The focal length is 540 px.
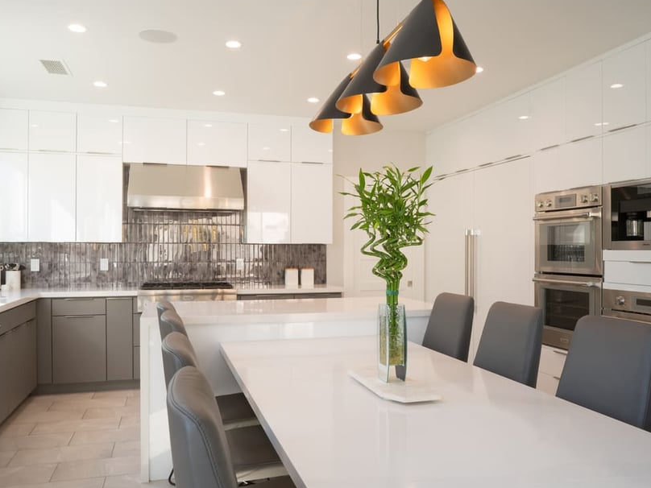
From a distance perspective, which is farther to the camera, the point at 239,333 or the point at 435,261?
the point at 435,261

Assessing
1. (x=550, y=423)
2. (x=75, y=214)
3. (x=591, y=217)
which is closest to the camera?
(x=550, y=423)

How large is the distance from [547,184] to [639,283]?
1.10m

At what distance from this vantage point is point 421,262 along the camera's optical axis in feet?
20.2

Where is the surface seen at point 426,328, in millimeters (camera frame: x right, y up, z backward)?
(585, -486, -3125)

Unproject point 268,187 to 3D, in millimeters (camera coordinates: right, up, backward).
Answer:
(-575, 576, -5473)

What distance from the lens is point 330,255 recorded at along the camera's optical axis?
19.7 ft

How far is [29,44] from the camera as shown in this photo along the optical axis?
11.8 feet

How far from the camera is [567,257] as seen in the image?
3959 mm

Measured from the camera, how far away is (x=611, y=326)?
191 centimetres

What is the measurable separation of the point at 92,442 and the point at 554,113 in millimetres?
4052

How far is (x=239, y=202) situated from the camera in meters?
5.30

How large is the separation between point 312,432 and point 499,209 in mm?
3810

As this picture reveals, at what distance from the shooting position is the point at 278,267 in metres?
5.87

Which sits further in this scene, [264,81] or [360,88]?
[264,81]

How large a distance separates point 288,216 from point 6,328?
8.80ft

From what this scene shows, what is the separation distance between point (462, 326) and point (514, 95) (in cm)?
268

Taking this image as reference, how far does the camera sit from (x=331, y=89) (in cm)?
461

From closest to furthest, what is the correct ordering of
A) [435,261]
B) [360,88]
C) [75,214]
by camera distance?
[360,88] < [75,214] < [435,261]

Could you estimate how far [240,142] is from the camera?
17.7 ft

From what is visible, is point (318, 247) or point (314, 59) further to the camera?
point (318, 247)

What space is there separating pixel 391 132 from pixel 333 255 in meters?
1.55

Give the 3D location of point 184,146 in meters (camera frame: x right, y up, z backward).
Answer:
(-1.37, 0.94, -5.26)
